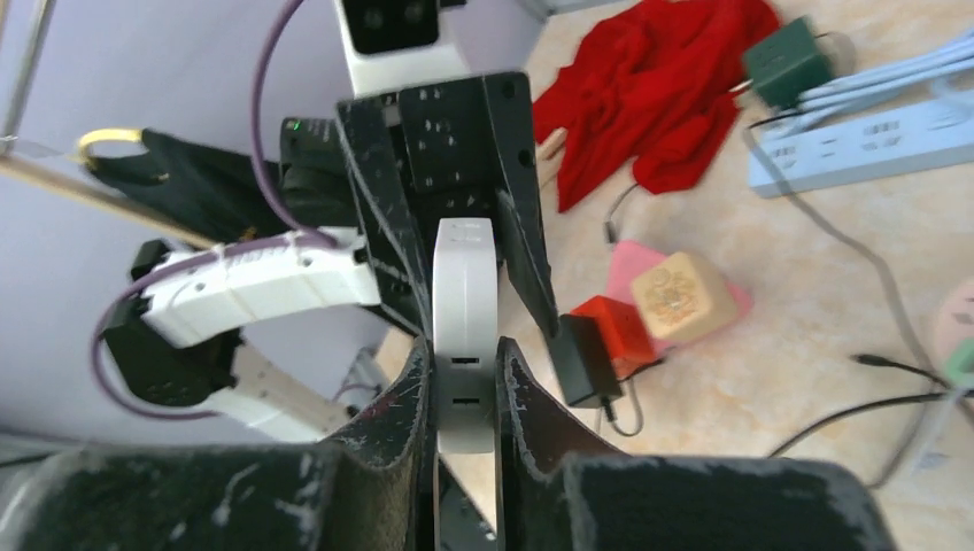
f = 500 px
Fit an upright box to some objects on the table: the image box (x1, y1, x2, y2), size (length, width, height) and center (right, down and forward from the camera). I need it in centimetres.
- dark green box: [743, 17, 834, 109]; [5.5, 5.1, 5.8]; [27.8, -17.9, 44.6] cm

